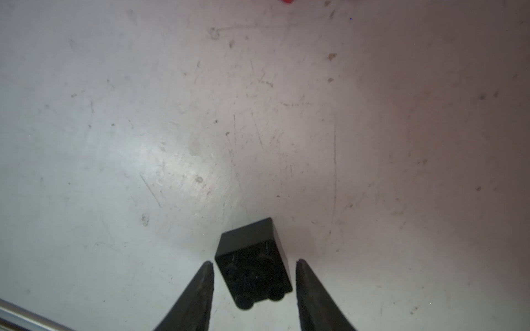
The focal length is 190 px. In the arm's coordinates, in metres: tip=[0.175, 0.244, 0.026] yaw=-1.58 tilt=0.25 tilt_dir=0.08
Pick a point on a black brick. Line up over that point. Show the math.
Black brick: pixel (252, 248)
Going straight down, the gripper lands at: (257, 271)
Error right in the picture ≈ -0.003 m
Error up in the picture ≈ 0.014 m
Picture right, in the arm's axes = (cos(yaw), sin(yaw)) = (cos(-1.58), sin(-1.58)) = (-0.009, -1.000)
Picture up, in the arm's axes = (-sin(yaw), cos(yaw)) = (1.000, -0.009)
Move = error right × picture right + error up × picture up = -0.003 × (-0.009, -1.000) + 0.014 × (1.000, -0.009) = (0.014, 0.003) m
Target = tip + move = (0.175, 0.244) + (0.014, 0.003) = (0.189, 0.247) m
Distance to move = √(0.014² + 0.003²) = 0.014 m
Lined up before moving (within 0.02 m)? 0.014 < 0.02, so yes
